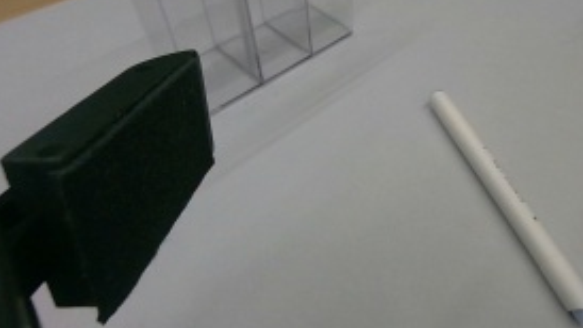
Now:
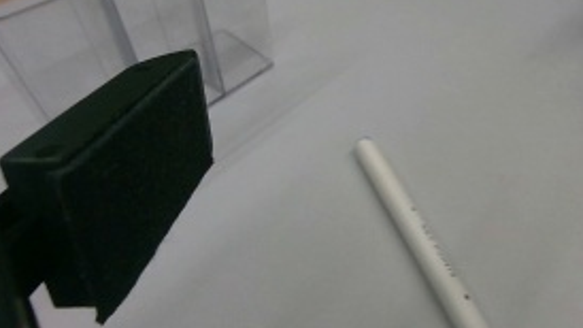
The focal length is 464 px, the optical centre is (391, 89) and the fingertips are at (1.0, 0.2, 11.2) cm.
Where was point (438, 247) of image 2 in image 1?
[507, 178]
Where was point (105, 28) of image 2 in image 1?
out of view
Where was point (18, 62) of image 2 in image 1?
[167, 10]
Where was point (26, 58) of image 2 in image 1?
[171, 9]
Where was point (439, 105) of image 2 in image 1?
[503, 69]
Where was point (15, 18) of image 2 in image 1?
out of view
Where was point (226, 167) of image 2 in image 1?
[312, 115]
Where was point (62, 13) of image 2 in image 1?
out of view
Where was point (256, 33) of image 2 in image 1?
[339, 5]
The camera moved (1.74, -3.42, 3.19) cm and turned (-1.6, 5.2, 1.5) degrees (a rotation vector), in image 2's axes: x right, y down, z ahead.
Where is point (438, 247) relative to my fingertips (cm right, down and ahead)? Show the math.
Match in image 1: (507, 178)
Lens distortion: small
Corrected for the turn = (507, 178) rotated by (1.6, -5.2, -1.5) degrees = (465, 161)
Parallax in y = 161 - 247 = -86 px
Pixels from centre = 161 - 89 = 72 px
Depth = (focal length * move down - pixels from centre * move ahead) / parallax = (464 * (-3.42) - 72 * 3.19) / (-86) = (-1586.88 - 229.68) / (-86) = -1816.56 / (-86) = 21.1 cm
Right of the camera = (x - centre x) * depth / focal length = (438 - 391) * 21.1 / 464 = 2.1 cm
Down from the camera = (y - centre y) * depth / focal length = (247 - 89) * 21.1 / 464 = 7.2 cm
Offset = (right, down, depth) - fingertips = (2.1, 7.2, 21.1) - (1.0, 0.2, 11.2) = (1.1, 7.0, 9.9) cm
Is that point where the fingertips would close? no
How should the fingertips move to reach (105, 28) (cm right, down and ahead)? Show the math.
Match in image 1: out of view, so can't triangulate
Depth ≈ 20.3 cm
Right of the camera ≈ -12.7 cm
Down from the camera ≈ -2.7 cm
Offset = (right, down, depth) - fingertips = (-12.7, -2.7, 20.3) - (1.0, 0.2, 11.2) = (-13.7, -2.9, 9.1) cm
Is that point where the fingertips would close? no
